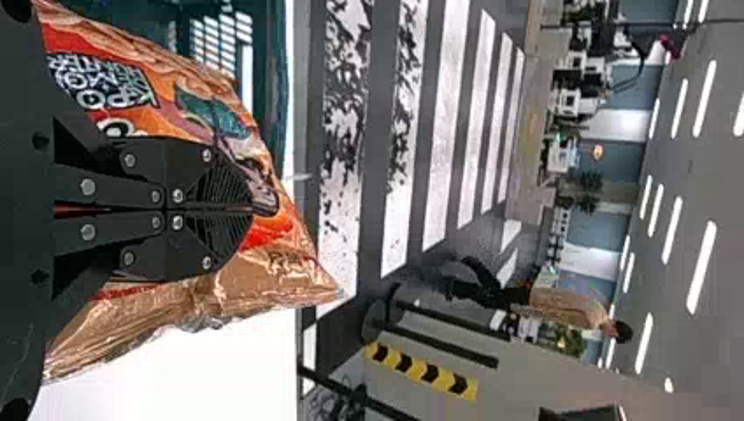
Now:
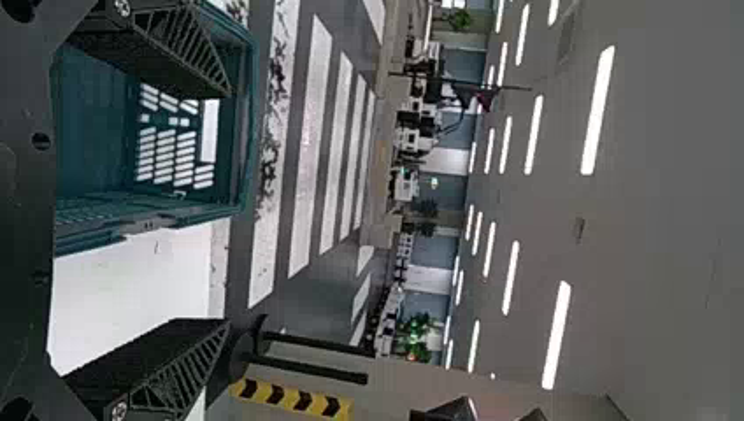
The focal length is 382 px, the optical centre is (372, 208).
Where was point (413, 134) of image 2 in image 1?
[572, 95]
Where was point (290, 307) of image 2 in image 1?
[425, 280]
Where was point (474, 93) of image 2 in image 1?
[659, 37]
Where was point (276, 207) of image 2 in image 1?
[409, 180]
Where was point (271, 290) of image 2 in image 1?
[404, 261]
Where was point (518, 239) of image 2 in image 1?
[714, 219]
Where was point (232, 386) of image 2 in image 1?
[366, 348]
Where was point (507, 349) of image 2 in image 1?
[692, 355]
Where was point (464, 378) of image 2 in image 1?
[620, 380]
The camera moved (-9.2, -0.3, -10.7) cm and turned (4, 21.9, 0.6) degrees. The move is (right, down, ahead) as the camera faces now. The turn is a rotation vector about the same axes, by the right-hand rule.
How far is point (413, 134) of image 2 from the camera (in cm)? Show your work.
In image 1: (572, 95)
Lens distortion: small
Without the rotation = (572, 95) rotated by (-4, -21.9, -0.6) degrees = (408, 133)
Shift in x = 408 - 413 = -5 px, too small to triangulate
Depth by eye ~ 909.3 cm
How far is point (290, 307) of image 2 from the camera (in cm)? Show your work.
In image 1: (425, 280)
Lens distortion: small
Without the rotation = (425, 280) rotated by (-4, -21.9, -0.6) degrees = (277, 310)
Shift in x = 277 - 290 = -13 px
Pixels from centre = 277 - 372 = -95 px
Depth = (focal length * move right - pixels from centre * move ahead) / shift = (382 * (-9.2) - (-95) * (-10.7)) / (-13) = (-3514.4 - 1016.5) / (-13) = -4530.9 / (-13) = 348.5 cm
